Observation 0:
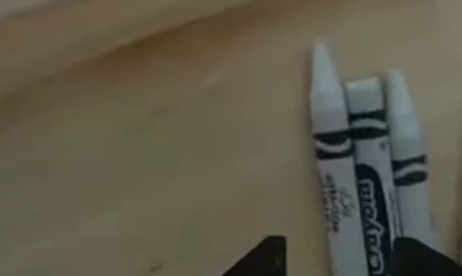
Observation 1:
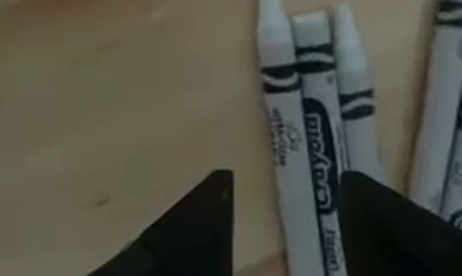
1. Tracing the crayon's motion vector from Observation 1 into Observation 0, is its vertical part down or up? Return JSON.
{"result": "down"}
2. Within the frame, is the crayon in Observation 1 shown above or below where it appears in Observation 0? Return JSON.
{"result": "above"}
